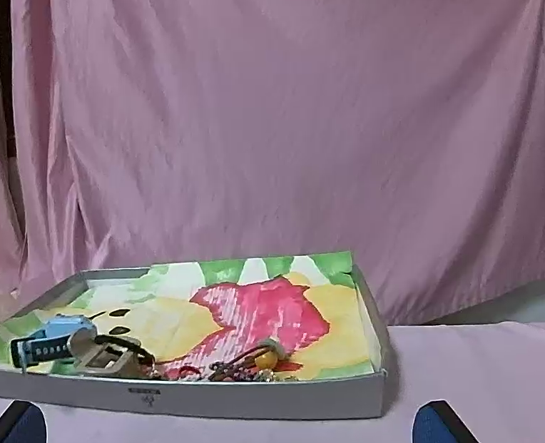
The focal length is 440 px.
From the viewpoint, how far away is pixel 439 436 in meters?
0.09

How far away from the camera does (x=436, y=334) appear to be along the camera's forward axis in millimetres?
385

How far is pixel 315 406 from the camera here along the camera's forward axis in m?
0.27

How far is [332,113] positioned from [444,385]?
883 mm

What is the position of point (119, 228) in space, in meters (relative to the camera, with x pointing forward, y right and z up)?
(1.093, -0.396, -0.013)

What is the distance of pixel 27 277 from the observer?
46.55 inches

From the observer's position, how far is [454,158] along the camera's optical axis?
1.05m

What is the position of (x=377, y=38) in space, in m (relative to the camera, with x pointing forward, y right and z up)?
(1.050, 0.279, 0.477)

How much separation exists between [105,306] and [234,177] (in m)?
0.69

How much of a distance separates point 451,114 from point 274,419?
99.3cm

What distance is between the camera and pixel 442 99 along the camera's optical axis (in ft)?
3.44

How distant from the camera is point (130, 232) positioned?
1097 mm

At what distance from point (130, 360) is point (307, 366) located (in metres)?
0.14

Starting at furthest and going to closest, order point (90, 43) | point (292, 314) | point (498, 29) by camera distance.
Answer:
point (90, 43) > point (498, 29) > point (292, 314)

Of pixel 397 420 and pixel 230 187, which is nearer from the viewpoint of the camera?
pixel 397 420

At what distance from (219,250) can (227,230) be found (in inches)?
2.24

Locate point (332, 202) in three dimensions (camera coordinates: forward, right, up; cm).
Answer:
(111.6, 15.4, 5.1)

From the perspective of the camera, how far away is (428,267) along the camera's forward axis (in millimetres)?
1072

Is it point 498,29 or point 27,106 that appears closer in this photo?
point 498,29

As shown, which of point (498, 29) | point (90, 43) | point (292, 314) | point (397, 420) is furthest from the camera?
point (90, 43)

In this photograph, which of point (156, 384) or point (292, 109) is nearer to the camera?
point (156, 384)

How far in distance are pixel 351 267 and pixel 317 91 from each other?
709 mm

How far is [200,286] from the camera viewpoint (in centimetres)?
50.2
